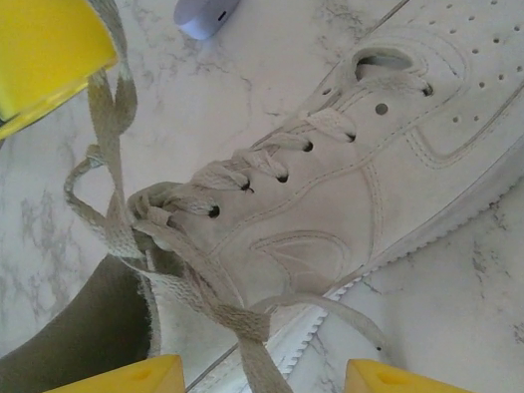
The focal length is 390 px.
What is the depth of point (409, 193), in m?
0.133
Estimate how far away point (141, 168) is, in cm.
33.1
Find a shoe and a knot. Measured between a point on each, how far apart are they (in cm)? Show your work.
Shoe: pixel (423, 127), depth ~ 12.4 cm
Knot: pixel (248, 324), depth ~ 11.2 cm
Difference across the image ~ 8.1 cm
Depth difference = 12.4 - 11.2 = 1.2 cm
Total distance = sqrt(difference across the image**2 + depth difference**2) = sqrt(8.1**2 + 1.2**2) = 8.2 cm
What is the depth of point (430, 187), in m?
0.133
